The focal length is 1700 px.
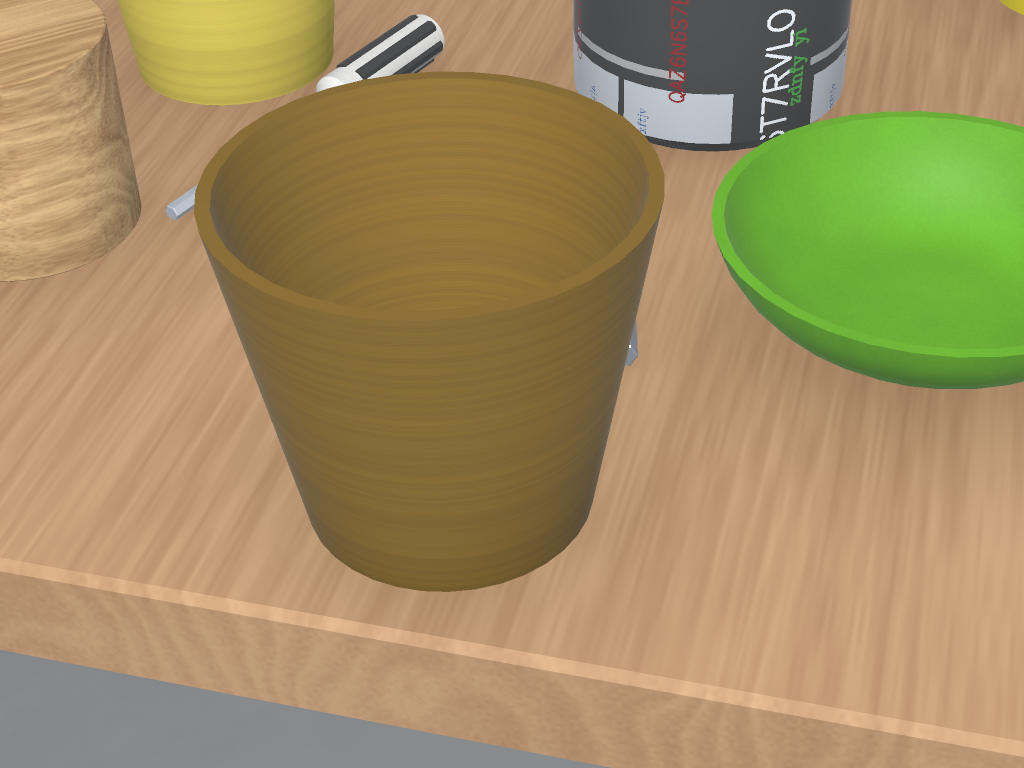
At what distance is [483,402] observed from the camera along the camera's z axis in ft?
1.022

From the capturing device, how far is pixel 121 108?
453 mm

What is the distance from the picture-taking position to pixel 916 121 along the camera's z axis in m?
0.447

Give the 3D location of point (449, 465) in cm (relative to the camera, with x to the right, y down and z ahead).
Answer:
(-1.2, 1.5, 32.3)

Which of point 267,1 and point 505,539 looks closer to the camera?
point 505,539

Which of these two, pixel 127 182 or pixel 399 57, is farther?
pixel 399 57

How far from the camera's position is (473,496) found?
331 mm

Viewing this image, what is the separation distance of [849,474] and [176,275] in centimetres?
18.4

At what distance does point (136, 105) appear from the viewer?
20.53 inches

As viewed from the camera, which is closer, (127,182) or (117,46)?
(127,182)

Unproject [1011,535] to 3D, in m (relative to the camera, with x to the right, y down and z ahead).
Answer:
(0.106, 0.032, 0.362)

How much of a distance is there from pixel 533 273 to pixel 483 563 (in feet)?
0.225

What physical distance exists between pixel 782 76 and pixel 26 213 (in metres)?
0.207

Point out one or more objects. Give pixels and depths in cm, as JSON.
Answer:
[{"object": "bowl", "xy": [886, 244], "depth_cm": 44.3}]

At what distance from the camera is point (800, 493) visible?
374 mm

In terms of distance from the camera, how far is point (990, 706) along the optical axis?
1.067 feet

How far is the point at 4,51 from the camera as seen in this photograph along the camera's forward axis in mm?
428

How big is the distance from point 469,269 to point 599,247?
0.037 m
